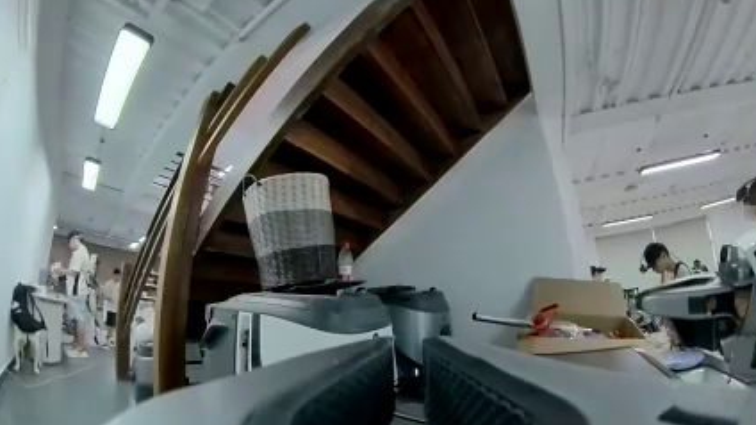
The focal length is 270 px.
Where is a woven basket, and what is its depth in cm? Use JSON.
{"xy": [293, 227], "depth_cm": 97.2}
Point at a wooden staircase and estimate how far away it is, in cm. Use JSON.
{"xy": [195, 224], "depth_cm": 132.9}
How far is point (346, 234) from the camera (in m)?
2.130
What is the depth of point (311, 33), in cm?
123.7
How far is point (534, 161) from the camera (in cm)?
187.7
